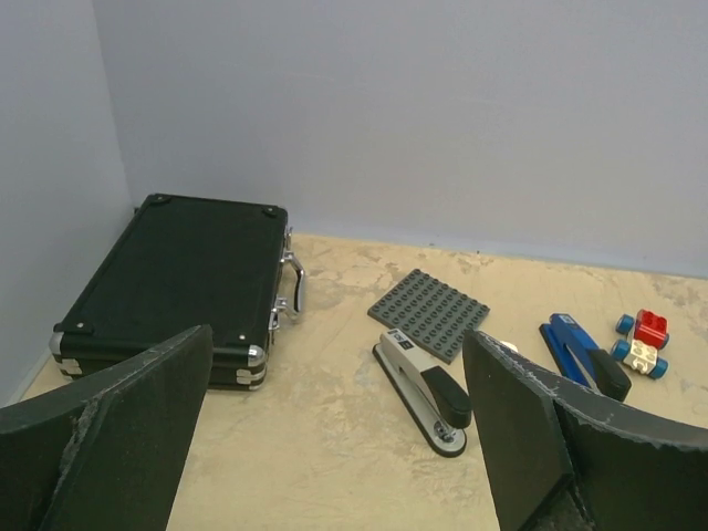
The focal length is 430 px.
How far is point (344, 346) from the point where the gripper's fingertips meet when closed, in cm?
39.2

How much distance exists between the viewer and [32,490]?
0.217ft

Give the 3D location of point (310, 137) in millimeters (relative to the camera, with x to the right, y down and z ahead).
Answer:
(-76, -197, 648)

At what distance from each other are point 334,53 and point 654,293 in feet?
2.10

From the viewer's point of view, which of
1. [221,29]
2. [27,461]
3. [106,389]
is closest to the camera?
[27,461]

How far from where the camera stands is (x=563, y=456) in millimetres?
78

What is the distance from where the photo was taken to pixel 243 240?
1.873 ft

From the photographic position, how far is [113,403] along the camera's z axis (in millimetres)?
87

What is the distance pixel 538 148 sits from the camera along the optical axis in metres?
0.66

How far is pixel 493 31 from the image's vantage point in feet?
1.83

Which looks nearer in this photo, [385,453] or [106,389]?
[106,389]

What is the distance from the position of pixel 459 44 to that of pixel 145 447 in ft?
1.99

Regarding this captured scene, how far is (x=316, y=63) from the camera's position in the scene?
0.58m

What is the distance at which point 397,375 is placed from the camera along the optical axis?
0.50 meters

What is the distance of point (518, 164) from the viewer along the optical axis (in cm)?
67.2

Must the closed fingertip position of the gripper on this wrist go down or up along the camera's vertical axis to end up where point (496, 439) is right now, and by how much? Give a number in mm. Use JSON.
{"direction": "down", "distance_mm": 21}

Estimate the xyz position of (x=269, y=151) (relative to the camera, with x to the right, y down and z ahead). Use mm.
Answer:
(-141, -181, 661)

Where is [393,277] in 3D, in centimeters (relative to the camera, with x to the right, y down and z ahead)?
(4.9, 1.2, 65.3)

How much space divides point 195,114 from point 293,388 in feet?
1.39

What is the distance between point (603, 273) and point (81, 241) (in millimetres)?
815

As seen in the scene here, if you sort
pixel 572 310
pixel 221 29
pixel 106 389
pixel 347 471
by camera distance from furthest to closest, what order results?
pixel 572 310
pixel 221 29
pixel 347 471
pixel 106 389

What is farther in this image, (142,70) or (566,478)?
(142,70)

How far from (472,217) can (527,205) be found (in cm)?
9.0

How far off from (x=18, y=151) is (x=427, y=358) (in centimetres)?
48.2

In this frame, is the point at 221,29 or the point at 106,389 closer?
the point at 106,389

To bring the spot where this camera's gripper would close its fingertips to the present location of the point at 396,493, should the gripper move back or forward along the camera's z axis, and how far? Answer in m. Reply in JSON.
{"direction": "forward", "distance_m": 0.253}

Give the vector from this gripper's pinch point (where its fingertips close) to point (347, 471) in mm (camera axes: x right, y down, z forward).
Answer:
(-4, 170, 263)
